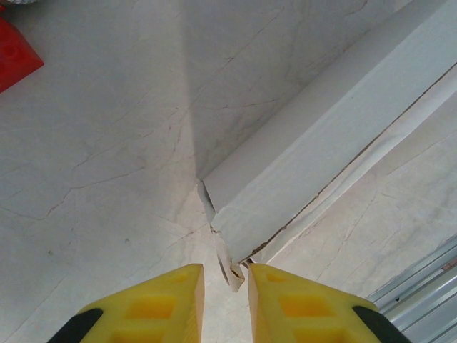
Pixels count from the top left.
The side of the image the red block at (14, 54) must move toward to reach the box at (335, 136) is the right.
Looking at the image, the box at (335, 136) is positioned relative to the red block at (14, 54) in this vertical direction: down.
toward the box at (335, 136), the camera-relative depth direction for the red block at (14, 54): closer
